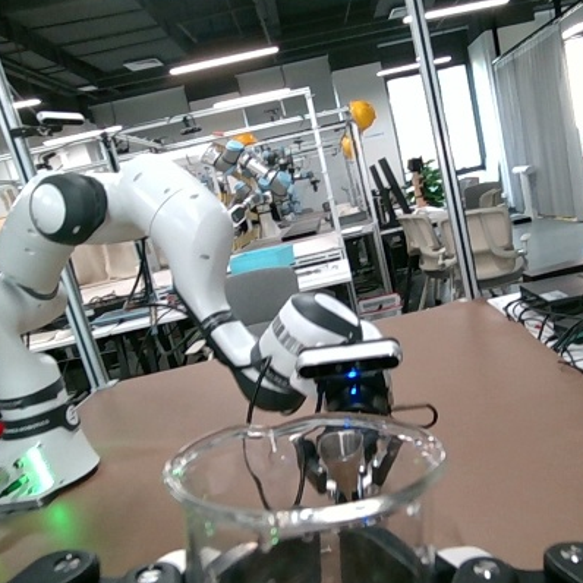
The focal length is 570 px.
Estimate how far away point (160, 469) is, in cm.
103.1
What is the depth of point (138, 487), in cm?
98.2
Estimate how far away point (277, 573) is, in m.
0.099
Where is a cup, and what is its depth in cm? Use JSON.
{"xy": [311, 555], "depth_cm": 9.9}
